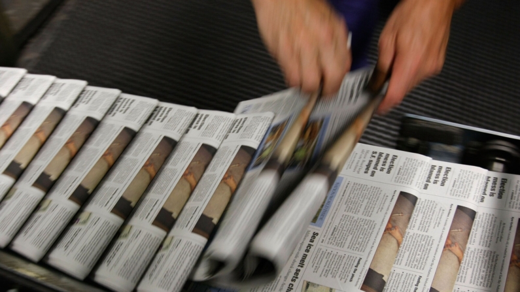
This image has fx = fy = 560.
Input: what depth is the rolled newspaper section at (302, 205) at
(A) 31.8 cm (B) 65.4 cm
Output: (B)
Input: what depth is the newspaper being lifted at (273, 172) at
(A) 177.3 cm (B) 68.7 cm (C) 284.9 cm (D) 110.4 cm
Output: (B)
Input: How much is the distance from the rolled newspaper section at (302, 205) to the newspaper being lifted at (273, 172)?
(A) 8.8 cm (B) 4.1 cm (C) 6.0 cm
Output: (C)
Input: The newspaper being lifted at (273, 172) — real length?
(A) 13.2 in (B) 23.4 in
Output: (A)
